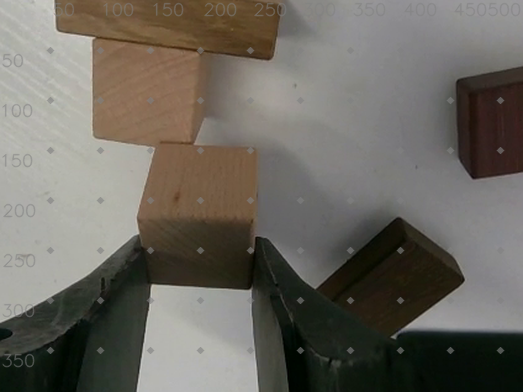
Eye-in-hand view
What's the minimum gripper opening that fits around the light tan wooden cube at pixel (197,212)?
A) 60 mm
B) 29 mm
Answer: B
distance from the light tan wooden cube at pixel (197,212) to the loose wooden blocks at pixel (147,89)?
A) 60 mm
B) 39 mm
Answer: B
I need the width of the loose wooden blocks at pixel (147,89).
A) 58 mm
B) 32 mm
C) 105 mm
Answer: B
